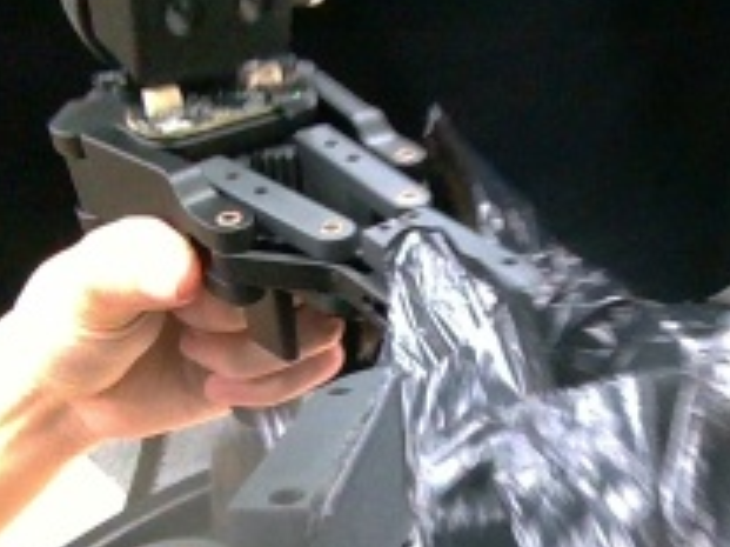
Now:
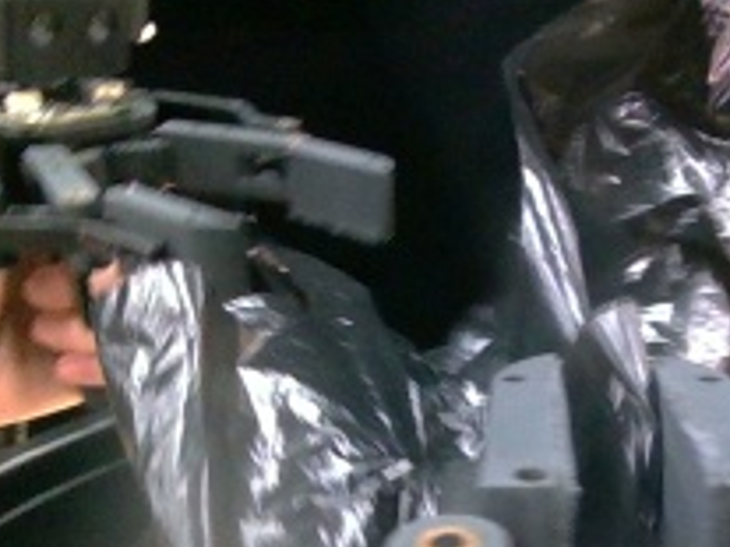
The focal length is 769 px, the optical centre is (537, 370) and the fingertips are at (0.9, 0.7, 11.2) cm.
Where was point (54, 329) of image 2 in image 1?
[207, 348]
